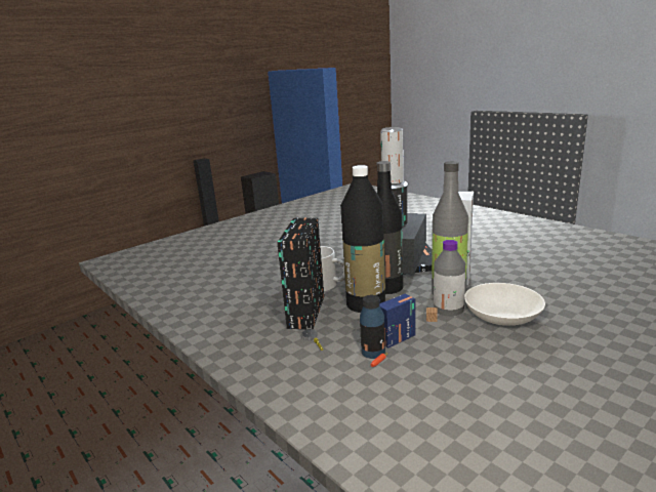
Measured from the camera, the farther of the bottle at pixel <449, 280> and point <136, 342> is point <136, 342>.
The straight-line distance between point <406, 217> and the box at pixel <399, 319> is 38.6 centimetres.
The distance between the camera and point <387, 138> comes out to 116.6 centimetres.
Seen from the camera, of point <318, 280> and the box at pixel <399, 319> the further one is point <318, 280>.
Point <501, 269> appears at a camera distance of 122.4 centimetres.
Of point <406, 217> and point <497, 422>, the one nearer the lens is point <497, 422>.
The z-distance from the camera to point <352, 309> is 107.5 centimetres.
